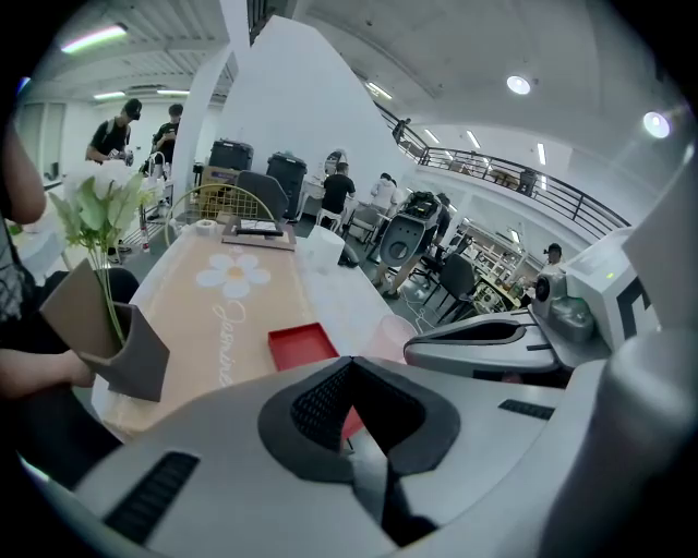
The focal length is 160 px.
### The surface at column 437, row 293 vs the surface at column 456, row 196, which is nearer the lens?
The surface at column 437, row 293

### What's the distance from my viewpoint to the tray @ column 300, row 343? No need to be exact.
About 0.3 m

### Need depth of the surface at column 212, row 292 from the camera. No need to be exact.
About 0.3 m

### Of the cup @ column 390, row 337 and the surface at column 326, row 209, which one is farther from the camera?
The surface at column 326, row 209

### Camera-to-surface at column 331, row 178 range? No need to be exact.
About 2.5 m

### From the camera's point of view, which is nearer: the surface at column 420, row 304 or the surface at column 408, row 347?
The surface at column 408, row 347

